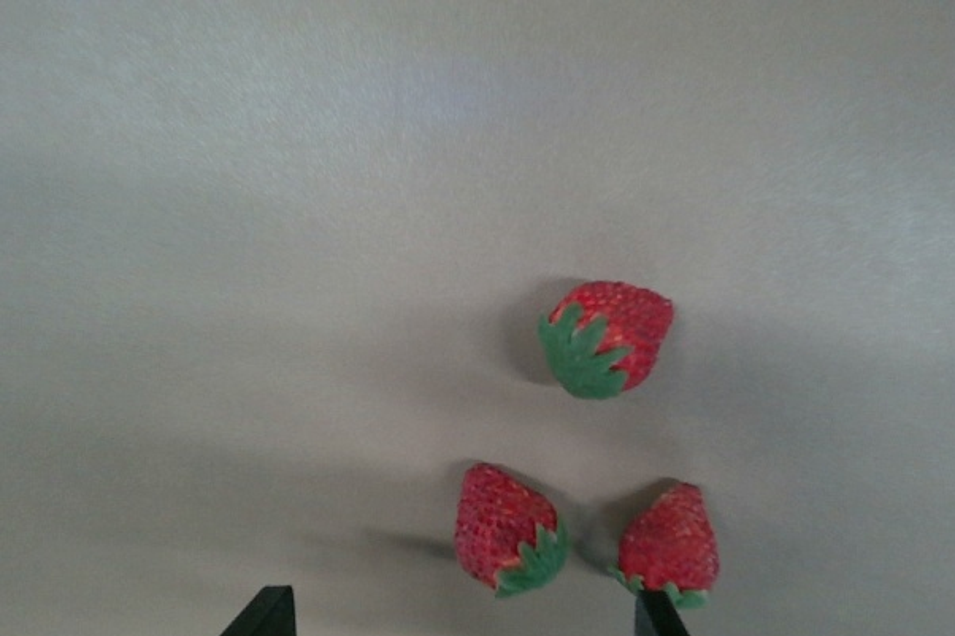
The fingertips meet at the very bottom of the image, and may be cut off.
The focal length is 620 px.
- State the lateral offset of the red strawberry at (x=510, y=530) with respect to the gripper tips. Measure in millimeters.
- right: 10 millimeters
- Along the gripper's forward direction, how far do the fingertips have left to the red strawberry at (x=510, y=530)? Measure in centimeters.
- approx. 1.5 centimeters
